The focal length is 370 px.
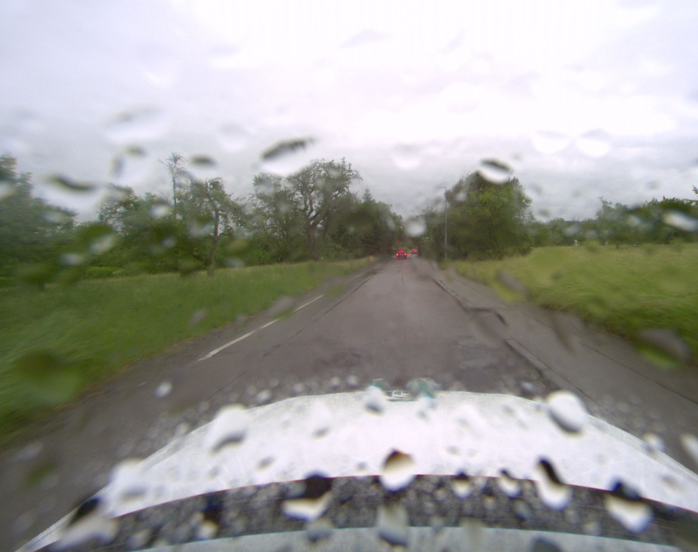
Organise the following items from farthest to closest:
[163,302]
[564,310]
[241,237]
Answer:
[241,237] → [163,302] → [564,310]

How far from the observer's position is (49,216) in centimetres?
927

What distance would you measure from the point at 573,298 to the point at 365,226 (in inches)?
1793

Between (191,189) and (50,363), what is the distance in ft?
67.7

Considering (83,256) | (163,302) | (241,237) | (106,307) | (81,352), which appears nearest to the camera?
(81,352)

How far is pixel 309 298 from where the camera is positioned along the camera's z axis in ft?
46.0

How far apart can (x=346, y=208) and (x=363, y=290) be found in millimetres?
20825

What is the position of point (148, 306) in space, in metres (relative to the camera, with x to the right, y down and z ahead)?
(-4.43, 0.64, 9.06)

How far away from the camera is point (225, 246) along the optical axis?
192ft

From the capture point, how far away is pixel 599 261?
8.65 m

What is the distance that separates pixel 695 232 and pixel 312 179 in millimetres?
64176

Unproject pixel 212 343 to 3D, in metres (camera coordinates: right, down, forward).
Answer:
(-2.39, 1.18, 7.11)

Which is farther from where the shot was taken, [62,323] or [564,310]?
[564,310]

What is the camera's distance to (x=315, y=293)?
1531cm

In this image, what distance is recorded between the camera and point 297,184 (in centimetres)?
3492

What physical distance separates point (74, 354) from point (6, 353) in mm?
1302

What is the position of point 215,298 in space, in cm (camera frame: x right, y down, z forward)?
(-361, 59, 1096)

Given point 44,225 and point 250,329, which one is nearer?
point 250,329

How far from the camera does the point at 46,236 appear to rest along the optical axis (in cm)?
952

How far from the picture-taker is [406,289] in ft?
51.0

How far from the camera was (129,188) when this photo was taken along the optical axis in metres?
20.4

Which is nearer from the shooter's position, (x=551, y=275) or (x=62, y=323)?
(x=62, y=323)

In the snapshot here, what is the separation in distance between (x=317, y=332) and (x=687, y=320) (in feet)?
19.5
